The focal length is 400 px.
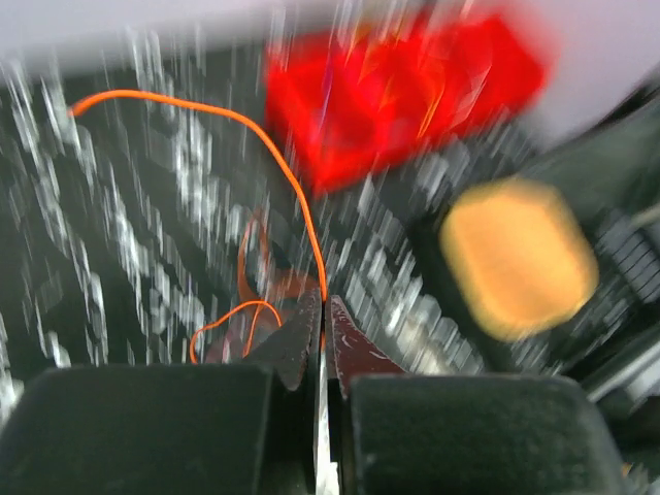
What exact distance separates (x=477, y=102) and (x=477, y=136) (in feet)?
0.19

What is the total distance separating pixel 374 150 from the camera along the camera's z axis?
57.8 cm

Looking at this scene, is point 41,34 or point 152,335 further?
point 41,34

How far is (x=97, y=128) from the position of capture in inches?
21.30

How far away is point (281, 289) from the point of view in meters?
0.52

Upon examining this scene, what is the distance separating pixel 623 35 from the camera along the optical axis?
622mm

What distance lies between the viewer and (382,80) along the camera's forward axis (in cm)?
67.0

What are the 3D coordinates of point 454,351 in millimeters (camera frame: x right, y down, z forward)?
(169, 138, 553)

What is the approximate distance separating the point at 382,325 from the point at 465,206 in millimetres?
207

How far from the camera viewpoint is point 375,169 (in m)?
0.61

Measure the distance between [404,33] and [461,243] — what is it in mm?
361

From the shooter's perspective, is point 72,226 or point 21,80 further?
point 21,80

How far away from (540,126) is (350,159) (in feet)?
1.43

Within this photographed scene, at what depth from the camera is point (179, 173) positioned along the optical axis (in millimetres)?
547

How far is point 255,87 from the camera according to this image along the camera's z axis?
2.062 ft

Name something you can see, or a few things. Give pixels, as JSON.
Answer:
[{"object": "orange cable", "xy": [238, 114]}]

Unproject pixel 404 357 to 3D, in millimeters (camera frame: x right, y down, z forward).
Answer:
(16, 23, 87)

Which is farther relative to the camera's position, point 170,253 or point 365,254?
point 365,254
